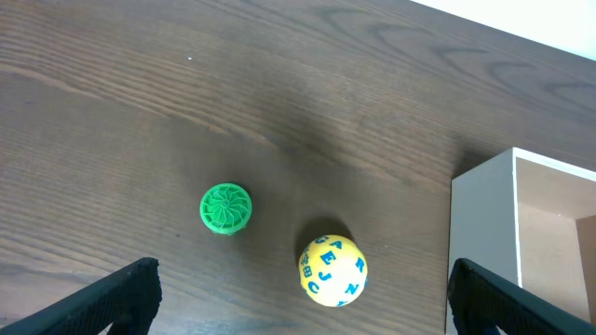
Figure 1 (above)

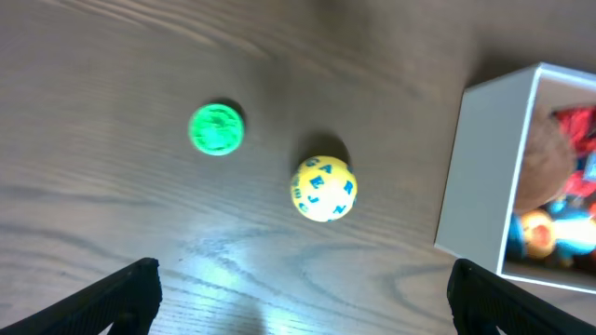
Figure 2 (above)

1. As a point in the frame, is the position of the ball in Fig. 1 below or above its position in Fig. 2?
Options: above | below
below
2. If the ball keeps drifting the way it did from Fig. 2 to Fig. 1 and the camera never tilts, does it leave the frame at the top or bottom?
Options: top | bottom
bottom
